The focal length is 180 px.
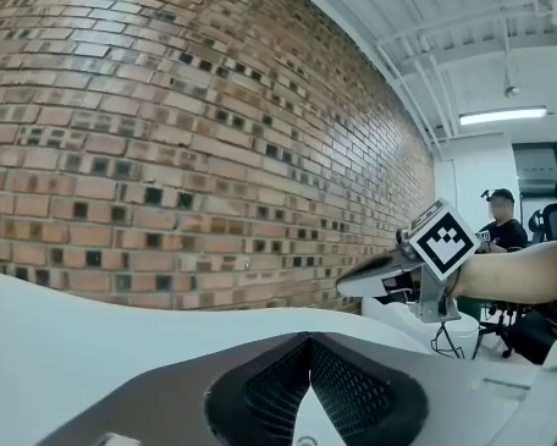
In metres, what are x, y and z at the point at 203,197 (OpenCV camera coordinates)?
(-0.229, -0.079, 0.550)

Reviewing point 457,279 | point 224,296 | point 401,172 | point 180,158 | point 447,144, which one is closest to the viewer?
point 457,279

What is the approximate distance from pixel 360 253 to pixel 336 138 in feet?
2.226

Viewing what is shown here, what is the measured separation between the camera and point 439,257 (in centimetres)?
15.3

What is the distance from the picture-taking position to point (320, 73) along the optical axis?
0.858 m

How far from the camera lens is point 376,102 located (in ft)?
4.093

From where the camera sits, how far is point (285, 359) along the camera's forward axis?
7.5 centimetres

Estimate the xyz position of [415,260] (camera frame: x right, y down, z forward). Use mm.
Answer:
(157, 42, 175)

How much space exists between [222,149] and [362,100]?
111.4cm

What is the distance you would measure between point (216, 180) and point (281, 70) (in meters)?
0.602

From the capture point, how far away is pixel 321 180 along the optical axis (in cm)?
84.2

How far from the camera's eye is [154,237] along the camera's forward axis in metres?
0.472

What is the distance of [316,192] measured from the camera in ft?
2.693

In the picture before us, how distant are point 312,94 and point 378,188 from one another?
757mm

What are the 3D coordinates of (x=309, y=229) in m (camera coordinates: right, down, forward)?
(0.136, 0.026, 0.796)

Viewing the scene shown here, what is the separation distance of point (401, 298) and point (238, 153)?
0.611 m

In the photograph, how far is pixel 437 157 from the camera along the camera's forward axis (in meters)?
2.474

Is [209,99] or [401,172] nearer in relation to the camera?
[209,99]

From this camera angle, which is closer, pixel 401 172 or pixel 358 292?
pixel 358 292

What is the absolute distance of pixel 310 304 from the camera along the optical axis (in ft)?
2.617

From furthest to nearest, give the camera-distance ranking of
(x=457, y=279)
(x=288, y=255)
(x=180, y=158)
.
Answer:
(x=288, y=255) → (x=180, y=158) → (x=457, y=279)

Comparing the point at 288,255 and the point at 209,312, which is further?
the point at 288,255

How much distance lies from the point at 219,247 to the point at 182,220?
13.8 cm
